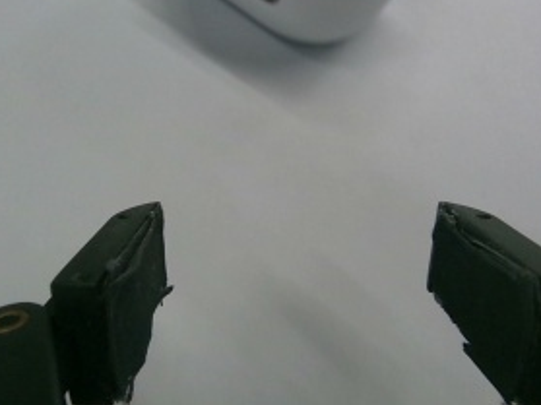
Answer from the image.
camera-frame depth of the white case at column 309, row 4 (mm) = 185
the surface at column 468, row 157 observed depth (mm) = 194
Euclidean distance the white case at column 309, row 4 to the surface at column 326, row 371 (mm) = 151
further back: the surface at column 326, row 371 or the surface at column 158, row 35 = surface at column 158, row 35
